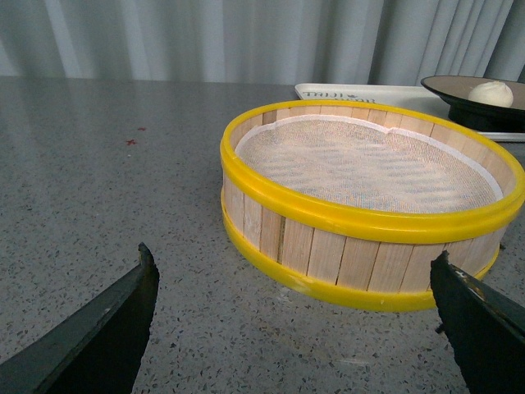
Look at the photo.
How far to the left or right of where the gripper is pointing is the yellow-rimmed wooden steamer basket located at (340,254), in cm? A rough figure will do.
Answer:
3 to the right
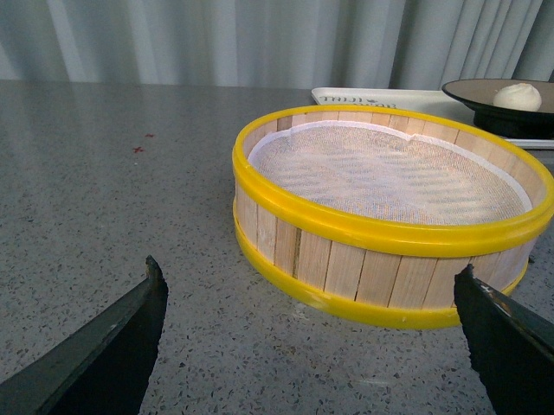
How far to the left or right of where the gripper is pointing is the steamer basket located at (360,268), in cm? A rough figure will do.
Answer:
3 to the right
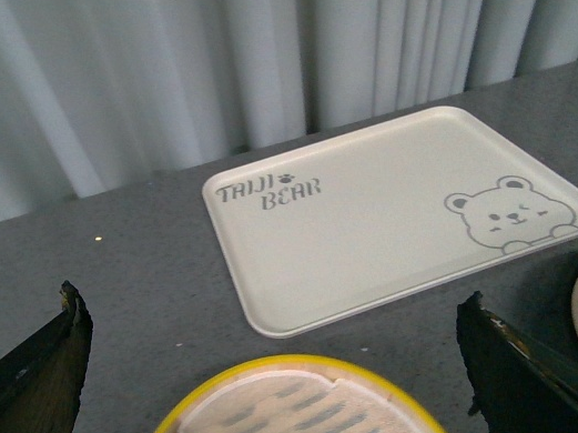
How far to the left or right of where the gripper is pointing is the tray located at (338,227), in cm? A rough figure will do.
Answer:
12 to the right
